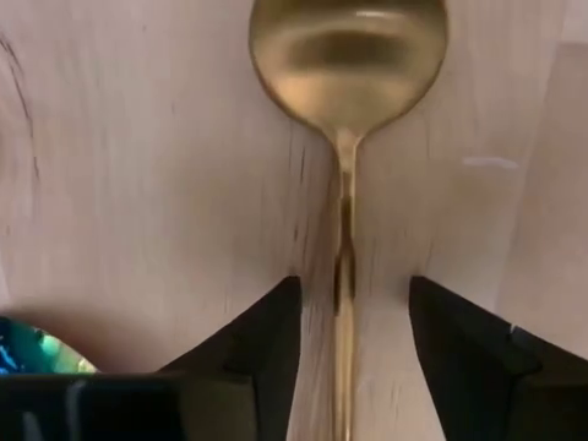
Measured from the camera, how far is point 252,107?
3.62 inches

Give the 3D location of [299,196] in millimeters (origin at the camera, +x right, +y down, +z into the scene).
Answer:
(2, -6, 98)

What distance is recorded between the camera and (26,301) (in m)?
0.115

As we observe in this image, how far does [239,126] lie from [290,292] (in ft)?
0.132

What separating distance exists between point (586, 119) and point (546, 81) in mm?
13

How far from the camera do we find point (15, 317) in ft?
0.383

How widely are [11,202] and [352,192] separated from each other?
0.283 feet

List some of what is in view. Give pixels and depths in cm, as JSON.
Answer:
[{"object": "gold spoon", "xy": [346, 72], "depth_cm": 8.2}]

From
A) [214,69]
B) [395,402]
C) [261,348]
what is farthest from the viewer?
[395,402]

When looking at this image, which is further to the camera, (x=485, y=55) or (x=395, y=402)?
(x=395, y=402)

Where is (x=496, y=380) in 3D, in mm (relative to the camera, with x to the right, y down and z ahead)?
(33, 26, 62)

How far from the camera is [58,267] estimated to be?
110 millimetres

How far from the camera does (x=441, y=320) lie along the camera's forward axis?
0.082m

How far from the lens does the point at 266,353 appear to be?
0.063 m

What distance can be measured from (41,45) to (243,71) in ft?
0.149

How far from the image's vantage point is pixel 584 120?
0.085 m

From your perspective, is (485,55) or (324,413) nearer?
(485,55)

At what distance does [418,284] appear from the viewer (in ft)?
0.323
